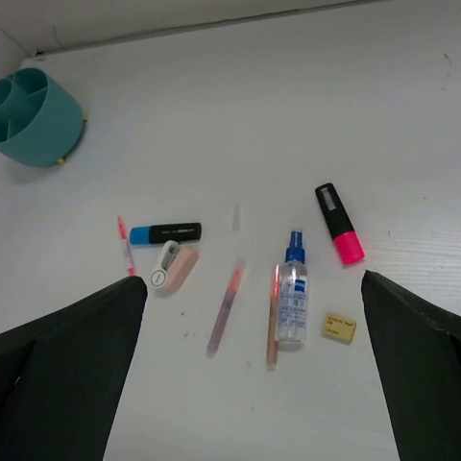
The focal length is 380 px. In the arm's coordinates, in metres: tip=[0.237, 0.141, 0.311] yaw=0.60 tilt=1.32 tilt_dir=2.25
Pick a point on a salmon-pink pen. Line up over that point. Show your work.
Salmon-pink pen: at (126, 249)
Where the gripper would land: (349, 359)
Gap right in the image ≈ -0.298 m
Gap up in the image ≈ 0.163 m
Image right, in the arm's axes = (cos(yaw), sin(yaw)) = (cos(0.60), sin(0.60)) = (0.825, 0.565)
Image up, in the arm's axes = (-sin(yaw), cos(yaw)) = (-0.565, 0.825)
Move = gap right × image right + gap up × image up = -0.298 × (0.825, 0.565) + 0.163 × (-0.565, 0.825) = (-0.338, -0.034) m
Target = tip + move = (0.237, 0.141) + (-0.338, -0.034) = (-0.101, 0.107) m
Distance to move = √((-0.338)² + (-0.034)²) = 0.340 m
Lined up to begin with (within 0.02 m)? 0.340 ≥ 0.02, so no
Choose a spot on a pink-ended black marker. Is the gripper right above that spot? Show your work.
Pink-ended black marker: at (346, 240)
Where the gripper would land: (349, 359)
Gap right in the image ≈ 0.012 m
Gap up in the image ≈ 0.127 m
Image right, in the arm's axes = (cos(yaw), sin(yaw)) = (cos(0.60), sin(0.60)) = (0.825, 0.565)
Image up, in the arm's axes = (-sin(yaw), cos(yaw)) = (-0.565, 0.825)
Move = gap right × image right + gap up × image up = 0.012 × (0.825, 0.565) + 0.127 × (-0.565, 0.825) = (-0.062, 0.112) m
Target = tip + move = (0.237, 0.141) + (-0.062, 0.112) = (0.175, 0.253) m
Distance to move = √((-0.062)² + 0.112²) = 0.128 m
Lined up (within 0.02 m)? 0.128 ≥ 0.02, so no
